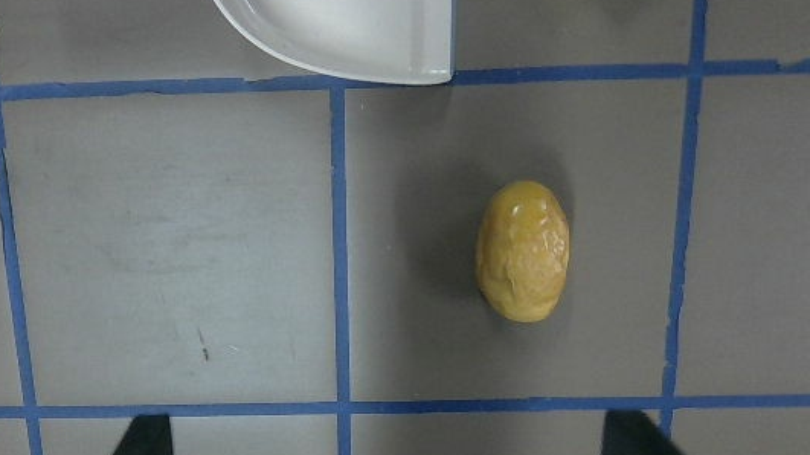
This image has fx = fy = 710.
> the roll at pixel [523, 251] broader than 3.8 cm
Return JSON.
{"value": true}
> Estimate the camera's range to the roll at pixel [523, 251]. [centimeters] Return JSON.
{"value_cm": 43.6}
